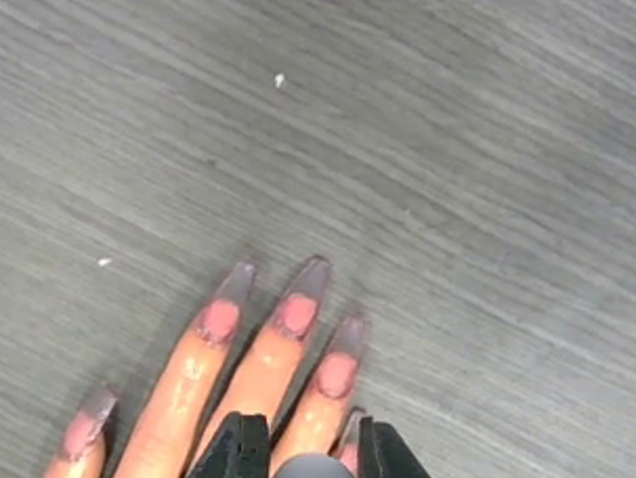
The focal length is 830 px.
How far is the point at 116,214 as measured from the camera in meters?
0.239

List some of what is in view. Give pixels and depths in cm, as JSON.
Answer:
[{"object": "nails", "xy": [294, 315], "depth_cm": 22.9}]

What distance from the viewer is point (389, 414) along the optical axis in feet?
0.797

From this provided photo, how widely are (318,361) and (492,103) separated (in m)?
0.086

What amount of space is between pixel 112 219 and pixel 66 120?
3.0cm

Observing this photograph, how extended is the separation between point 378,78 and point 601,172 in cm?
6.5

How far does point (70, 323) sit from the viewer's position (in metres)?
0.247

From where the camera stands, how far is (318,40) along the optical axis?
0.224 meters

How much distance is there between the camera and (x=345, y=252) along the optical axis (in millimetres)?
235

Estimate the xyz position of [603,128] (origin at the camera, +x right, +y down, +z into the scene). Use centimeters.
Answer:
(7.5, -2.9, 22.1)

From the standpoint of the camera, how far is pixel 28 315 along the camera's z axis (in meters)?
0.248

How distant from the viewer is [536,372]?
236mm

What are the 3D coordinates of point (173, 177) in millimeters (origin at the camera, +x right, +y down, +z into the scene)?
(-40, -17, 235)

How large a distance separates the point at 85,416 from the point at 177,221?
0.064 metres

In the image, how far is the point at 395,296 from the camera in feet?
0.773
